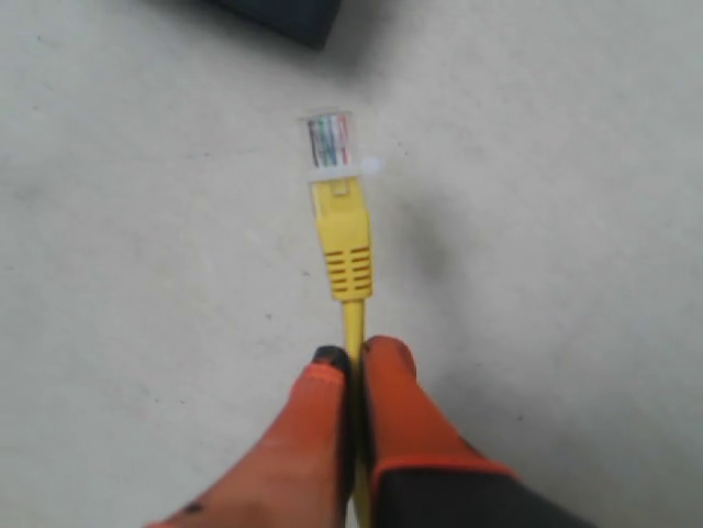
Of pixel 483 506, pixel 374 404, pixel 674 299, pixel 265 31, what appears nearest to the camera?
pixel 483 506

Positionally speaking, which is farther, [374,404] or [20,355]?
[20,355]

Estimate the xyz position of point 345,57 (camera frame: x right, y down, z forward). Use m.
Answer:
(-0.001, -0.050, 0.147)

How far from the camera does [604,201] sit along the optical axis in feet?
0.52

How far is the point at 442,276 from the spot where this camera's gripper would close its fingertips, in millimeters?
55

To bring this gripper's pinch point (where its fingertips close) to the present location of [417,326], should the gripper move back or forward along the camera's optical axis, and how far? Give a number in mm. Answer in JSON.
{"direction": "forward", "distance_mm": 47}

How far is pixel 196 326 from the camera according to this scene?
166 mm

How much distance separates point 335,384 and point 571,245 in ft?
0.32

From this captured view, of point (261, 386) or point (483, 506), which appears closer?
point (483, 506)

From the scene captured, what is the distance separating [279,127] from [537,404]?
0.12m

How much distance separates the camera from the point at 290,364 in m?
0.17

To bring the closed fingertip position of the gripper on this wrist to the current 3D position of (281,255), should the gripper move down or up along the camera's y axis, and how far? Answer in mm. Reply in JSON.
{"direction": "up", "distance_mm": 29}

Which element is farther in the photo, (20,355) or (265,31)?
(20,355)

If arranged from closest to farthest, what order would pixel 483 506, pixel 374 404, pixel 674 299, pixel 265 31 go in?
pixel 483 506, pixel 374 404, pixel 265 31, pixel 674 299

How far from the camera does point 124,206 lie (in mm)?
157

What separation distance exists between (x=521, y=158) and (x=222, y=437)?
127 mm

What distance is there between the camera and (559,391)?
6.82 inches

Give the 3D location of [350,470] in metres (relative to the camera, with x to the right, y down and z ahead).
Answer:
(0.000, 0.043, 0.102)

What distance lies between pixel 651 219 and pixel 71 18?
170 mm

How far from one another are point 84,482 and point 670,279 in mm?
197

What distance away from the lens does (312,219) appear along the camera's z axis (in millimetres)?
158

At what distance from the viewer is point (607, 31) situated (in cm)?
14.6

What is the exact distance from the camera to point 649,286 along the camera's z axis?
0.539ft

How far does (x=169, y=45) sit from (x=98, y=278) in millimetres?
71

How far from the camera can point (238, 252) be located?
0.16 m

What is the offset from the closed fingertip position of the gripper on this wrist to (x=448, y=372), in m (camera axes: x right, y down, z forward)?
(0.030, 0.008, 0.051)

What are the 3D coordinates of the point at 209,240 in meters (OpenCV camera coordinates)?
(-0.041, 0.000, 0.159)
